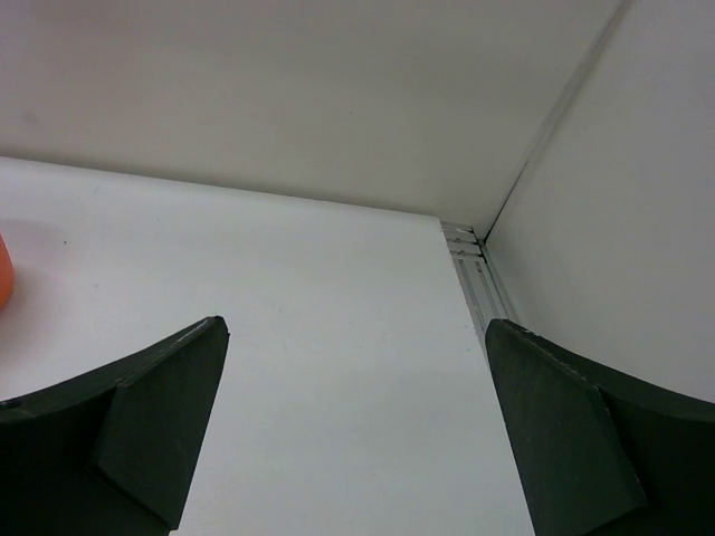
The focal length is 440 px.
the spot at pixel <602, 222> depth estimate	56 centimeters
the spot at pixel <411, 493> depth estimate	43 centimeters
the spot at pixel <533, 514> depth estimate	11 centimeters
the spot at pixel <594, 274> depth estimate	57 centimeters
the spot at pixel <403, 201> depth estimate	74 centimeters
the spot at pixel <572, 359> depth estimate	10 centimeters
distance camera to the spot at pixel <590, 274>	57 centimeters
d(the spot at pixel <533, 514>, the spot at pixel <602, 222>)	54 centimeters
